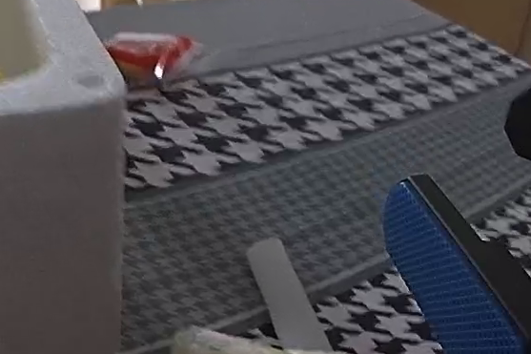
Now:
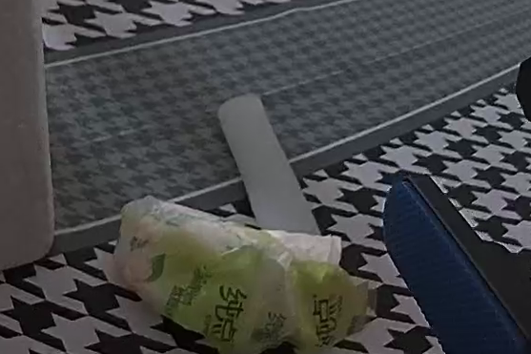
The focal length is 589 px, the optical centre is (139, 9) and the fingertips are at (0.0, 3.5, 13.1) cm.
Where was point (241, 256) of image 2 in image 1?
out of view
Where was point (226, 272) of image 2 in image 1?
out of view
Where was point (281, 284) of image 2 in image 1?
out of view
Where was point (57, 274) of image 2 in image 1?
out of view
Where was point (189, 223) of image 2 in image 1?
[228, 348]
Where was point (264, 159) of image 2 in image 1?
[285, 291]
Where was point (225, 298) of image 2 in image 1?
out of view
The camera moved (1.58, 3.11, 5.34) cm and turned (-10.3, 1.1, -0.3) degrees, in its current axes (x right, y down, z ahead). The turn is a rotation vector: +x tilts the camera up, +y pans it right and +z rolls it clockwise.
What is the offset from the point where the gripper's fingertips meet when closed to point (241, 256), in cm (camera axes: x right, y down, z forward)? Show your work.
In image 1: out of view, so can't triangulate
Depth: about 17.9 cm
Right of the camera: about 3.3 cm
Down from the camera: about 8.1 cm
Offset = (right, down, depth) - fingertips = (3.3, 8.1, 17.9) - (0.0, 3.5, 13.1) = (3.3, 4.6, 4.8) cm
Between the fingers? no
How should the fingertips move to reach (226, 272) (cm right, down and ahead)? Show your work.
In image 1: out of view, so can't triangulate
Depth: about 17.7 cm
Right of the camera: about 2.8 cm
Down from the camera: about 8.6 cm
Offset = (right, down, depth) - fingertips = (2.8, 8.6, 17.7) - (0.0, 3.5, 13.1) = (2.8, 5.1, 4.6) cm
Between the fingers? no
